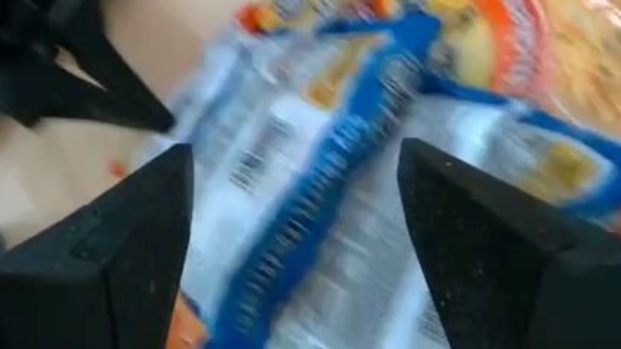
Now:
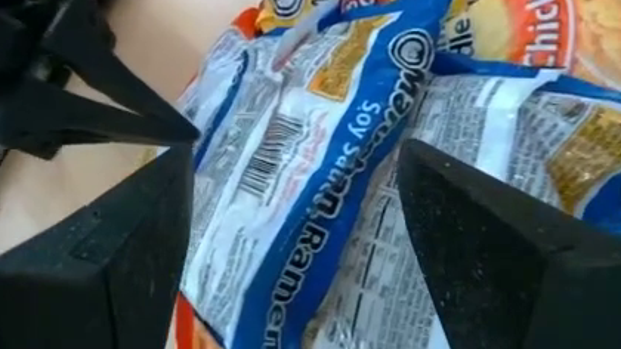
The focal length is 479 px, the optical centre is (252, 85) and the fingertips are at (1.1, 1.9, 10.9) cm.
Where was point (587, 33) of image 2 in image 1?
[559, 71]
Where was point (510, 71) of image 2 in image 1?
[485, 99]
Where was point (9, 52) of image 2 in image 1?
[22, 30]
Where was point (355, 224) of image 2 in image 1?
[333, 224]
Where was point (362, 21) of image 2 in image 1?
[356, 36]
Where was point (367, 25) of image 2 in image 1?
[359, 42]
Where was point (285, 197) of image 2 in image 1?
[269, 192]
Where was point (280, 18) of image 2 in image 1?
[280, 18]
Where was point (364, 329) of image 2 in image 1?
[330, 318]
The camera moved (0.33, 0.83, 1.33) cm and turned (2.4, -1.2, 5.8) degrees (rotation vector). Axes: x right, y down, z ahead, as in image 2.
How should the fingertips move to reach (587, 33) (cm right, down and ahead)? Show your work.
In image 1: (559, 71)
Lens distortion: small
Corrected for the turn = (559, 71) rotated by (-2.4, 1.2, -5.8) degrees = (571, 59)
Parallax in y = 59 - 33 = 26 px
Pixels from centre = 59 - 85 = -26 px
Depth = (focal length · move down - pixels from centre · move ahead) / parallax = (479 · 0.83 - (-26) · 1.33) / 26 = (397.57 - (-34.58)) / 26 = 432.15 / 26 = 16.6 cm
Right of the camera = (x - centre x) · depth / focal length = (587 - 252) · 16.6 / 479 = 11.6 cm
Down from the camera = (y - centre y) · depth / focal length = (33 - 85) · 16.6 / 479 = -1.8 cm
From the fingertips = (right, down, depth) - fingertips = (11.6, -1.8, 16.6) - (1.1, 1.9, 10.9) = (10.5, -3.7, 5.7) cm
If I closed now, would that point be between the fingertips? no
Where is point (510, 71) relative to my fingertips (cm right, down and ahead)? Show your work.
In image 1: (485, 99)
Lens distortion: small
Corrected for the turn = (485, 99) rotated by (-2.4, 1.2, -5.8) degrees = (499, 95)
Parallax in y = 95 - 71 = 24 px
Pixels from centre = 95 - 85 = 10 px
Depth = (focal length · move down - pixels from centre · move ahead) / parallax = (479 · 0.83 - 10 · 1.33) / 24 = (397.57 - 13.3) / 24 = 384.27 / 24 = 16.0 cm
Right of the camera = (x - centre x) · depth / focal length = (510 - 252) · 16.0 / 479 = 8.6 cm
Down from the camera = (y - centre y) · depth / focal length = (71 - 85) · 16.0 / 479 = -0.5 cm
From the fingertips = (right, down, depth) - fingertips = (8.6, -0.5, 16.0) - (1.1, 1.9, 10.9) = (7.5, -2.4, 5.1) cm
If I closed now, would that point be between the fingertips? no
